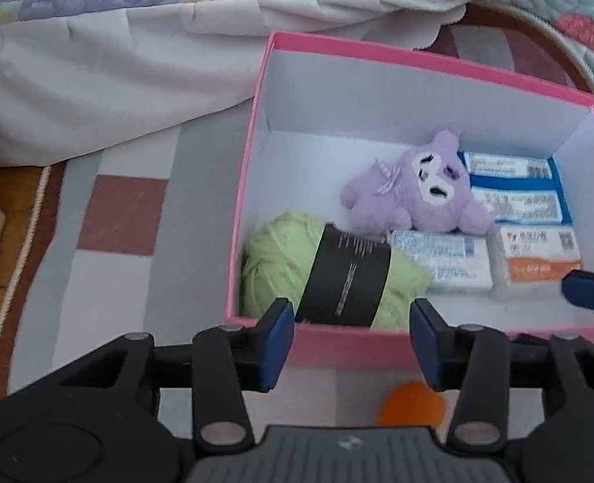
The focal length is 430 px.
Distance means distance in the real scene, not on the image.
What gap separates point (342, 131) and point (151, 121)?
0.537 feet

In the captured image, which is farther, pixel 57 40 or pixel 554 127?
pixel 554 127

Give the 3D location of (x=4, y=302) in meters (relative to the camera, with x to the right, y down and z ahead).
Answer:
(-0.231, 0.051, 0.280)

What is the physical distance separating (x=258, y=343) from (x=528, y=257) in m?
0.270

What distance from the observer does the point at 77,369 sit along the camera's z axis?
3.17 inches

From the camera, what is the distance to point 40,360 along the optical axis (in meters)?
0.266

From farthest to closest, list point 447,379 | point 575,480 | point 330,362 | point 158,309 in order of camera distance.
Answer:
point 158,309
point 330,362
point 447,379
point 575,480

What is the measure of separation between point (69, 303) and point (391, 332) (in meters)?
0.234

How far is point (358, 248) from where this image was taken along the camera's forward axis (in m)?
0.249

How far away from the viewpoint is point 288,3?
29.9cm

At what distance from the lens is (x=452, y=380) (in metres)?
0.098

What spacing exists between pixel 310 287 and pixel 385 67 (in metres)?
0.172

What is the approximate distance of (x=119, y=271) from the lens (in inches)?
11.93

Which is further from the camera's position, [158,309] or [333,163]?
[333,163]

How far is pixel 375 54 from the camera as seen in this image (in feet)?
0.931

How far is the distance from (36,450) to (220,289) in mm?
253

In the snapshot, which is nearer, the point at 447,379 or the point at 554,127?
the point at 447,379

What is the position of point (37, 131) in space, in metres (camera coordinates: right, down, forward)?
(-0.213, -0.083, 0.297)

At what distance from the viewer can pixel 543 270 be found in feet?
0.974

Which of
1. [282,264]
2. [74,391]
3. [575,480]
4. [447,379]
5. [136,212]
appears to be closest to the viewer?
[575,480]

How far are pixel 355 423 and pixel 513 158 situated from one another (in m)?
0.269

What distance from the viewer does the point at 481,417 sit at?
0.206ft

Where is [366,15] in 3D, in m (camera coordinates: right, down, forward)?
(0.055, -0.189, 0.325)
